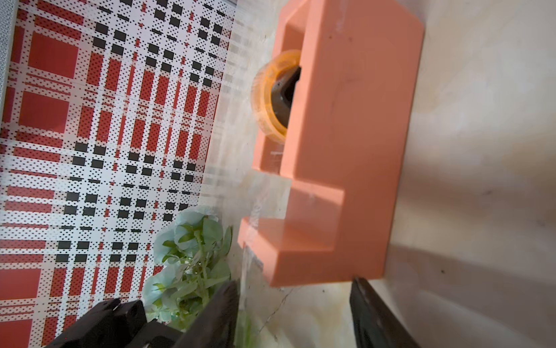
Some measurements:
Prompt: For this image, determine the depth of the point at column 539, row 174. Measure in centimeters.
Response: About 6.0cm.

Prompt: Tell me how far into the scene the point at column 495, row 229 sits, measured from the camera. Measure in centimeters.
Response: Approximately 6.8cm.

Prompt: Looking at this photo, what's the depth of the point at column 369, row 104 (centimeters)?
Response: Close to 8.7cm.

